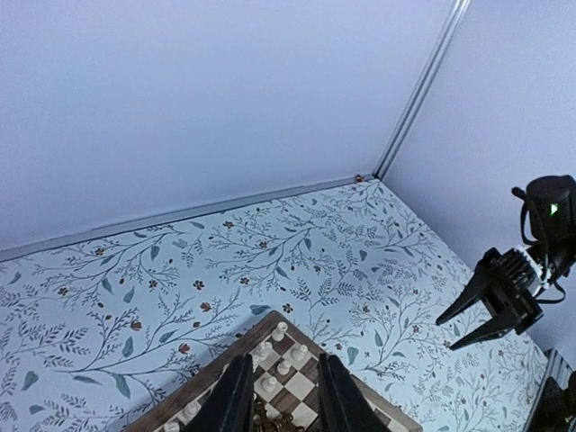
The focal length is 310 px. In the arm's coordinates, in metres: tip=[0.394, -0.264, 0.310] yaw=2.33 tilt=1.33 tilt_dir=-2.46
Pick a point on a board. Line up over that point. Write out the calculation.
Board: pixel (294, 395)
Going straight down, the gripper lands: below the image
Offset right in the image ≈ 0.094 m
Offset up in the image ≈ 0.072 m
Image right, in the arm's axes = (cos(yaw), sin(yaw)) = (cos(2.33), sin(2.33)) = (-0.688, 0.725)
Image up, in the arm's axes = (-sin(yaw), cos(yaw)) = (-0.725, -0.688)
Move = offset right · image right + offset up · image up = 0.094 · (-0.688, 0.725) + 0.072 · (-0.725, -0.688) = (-0.117, 0.019) m
New position = tip + move = (0.394, -0.264) + (-0.117, 0.019) = (0.277, -0.245) m
Distance to move = √((-0.117)² + 0.019²) = 0.119 m
Already lined up (within 0.02 m)? 0.119 ≥ 0.02, so no
